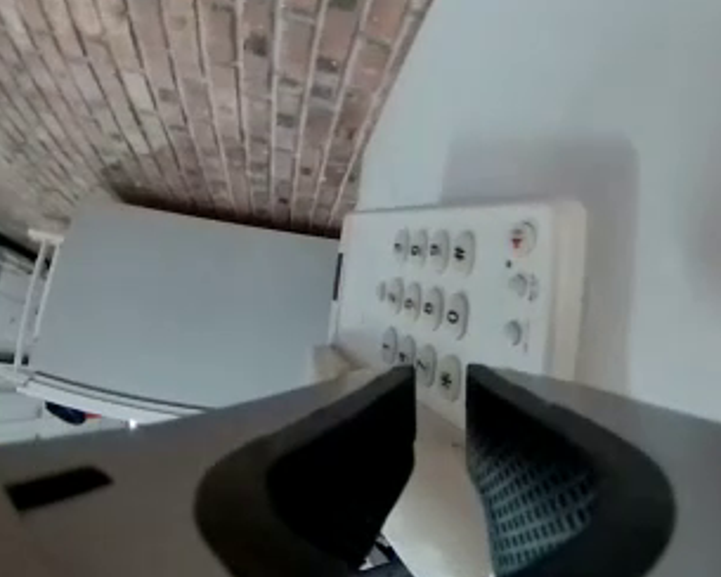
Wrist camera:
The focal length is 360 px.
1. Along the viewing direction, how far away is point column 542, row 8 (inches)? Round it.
6 in
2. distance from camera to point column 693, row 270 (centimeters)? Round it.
8 cm
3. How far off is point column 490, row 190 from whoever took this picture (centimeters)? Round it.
21 cm
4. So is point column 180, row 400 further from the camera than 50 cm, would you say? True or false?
True
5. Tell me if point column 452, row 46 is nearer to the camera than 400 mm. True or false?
True
